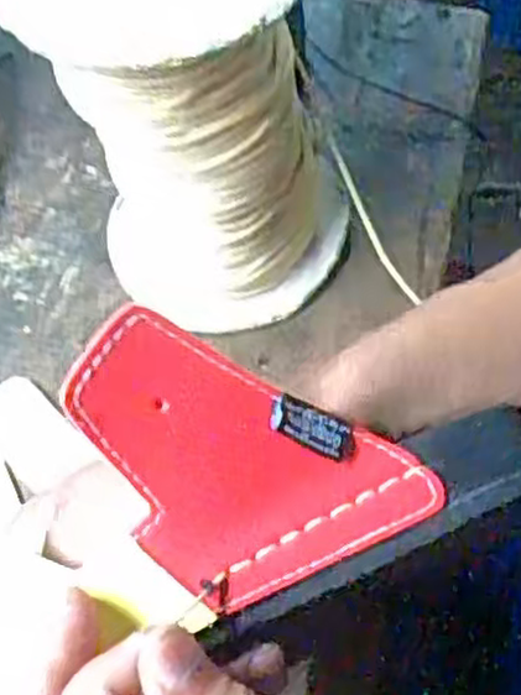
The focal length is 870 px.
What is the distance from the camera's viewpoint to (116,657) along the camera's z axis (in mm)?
201

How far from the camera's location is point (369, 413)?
0.26 m

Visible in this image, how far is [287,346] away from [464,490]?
0.13m

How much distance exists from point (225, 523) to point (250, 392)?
3.6 centimetres

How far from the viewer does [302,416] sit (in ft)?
0.80

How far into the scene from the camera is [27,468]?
13.59 inches

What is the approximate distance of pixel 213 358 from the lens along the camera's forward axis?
0.23 metres

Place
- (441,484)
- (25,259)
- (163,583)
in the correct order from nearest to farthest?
(163,583) → (441,484) → (25,259)

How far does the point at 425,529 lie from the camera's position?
248 millimetres

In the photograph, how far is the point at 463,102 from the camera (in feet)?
1.37

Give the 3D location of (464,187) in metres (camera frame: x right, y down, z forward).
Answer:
(0.091, -0.068, 0.408)

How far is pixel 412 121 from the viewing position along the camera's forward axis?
41.8 centimetres

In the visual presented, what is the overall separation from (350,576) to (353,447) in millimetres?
37

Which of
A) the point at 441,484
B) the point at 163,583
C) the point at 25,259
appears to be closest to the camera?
the point at 163,583

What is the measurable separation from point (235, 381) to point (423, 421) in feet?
0.21

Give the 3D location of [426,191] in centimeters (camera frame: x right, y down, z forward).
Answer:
(7.4, -6.6, 40.7)

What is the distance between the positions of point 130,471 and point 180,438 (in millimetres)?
16

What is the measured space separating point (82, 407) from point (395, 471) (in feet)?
0.30

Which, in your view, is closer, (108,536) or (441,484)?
(108,536)

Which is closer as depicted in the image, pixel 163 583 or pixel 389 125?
pixel 163 583

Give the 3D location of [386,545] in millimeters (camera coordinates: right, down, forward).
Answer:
(36, 57, 245)

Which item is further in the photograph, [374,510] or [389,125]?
[389,125]

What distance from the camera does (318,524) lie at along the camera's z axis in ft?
0.80
